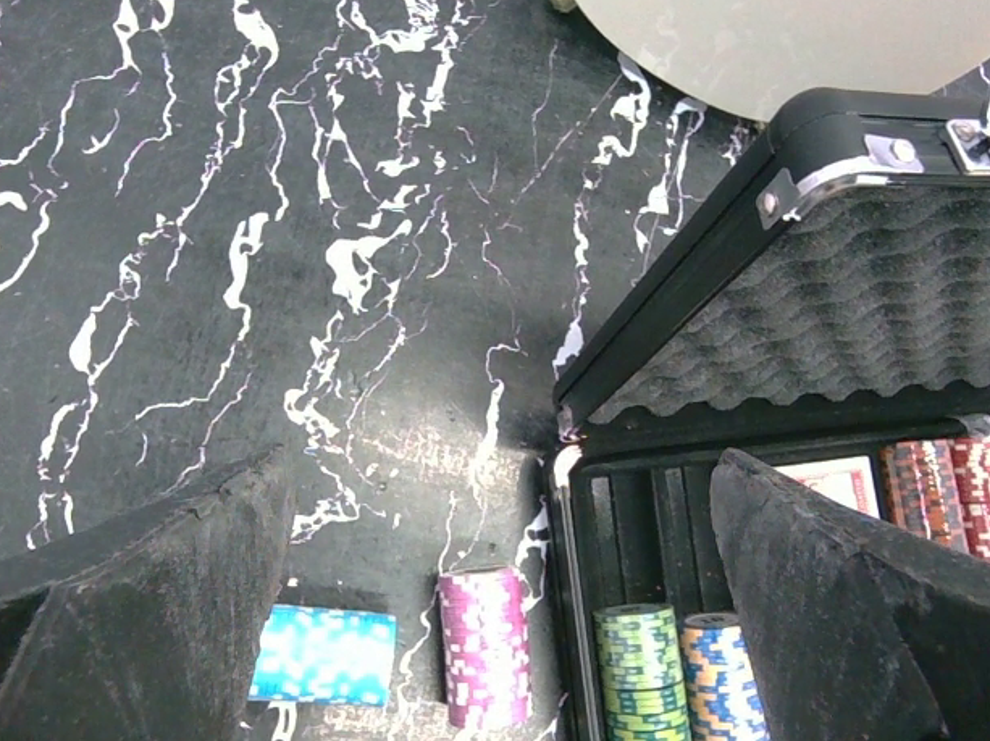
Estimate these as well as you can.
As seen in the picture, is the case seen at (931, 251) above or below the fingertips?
Above
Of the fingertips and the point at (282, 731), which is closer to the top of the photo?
The fingertips
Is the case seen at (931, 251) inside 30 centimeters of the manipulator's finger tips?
Yes
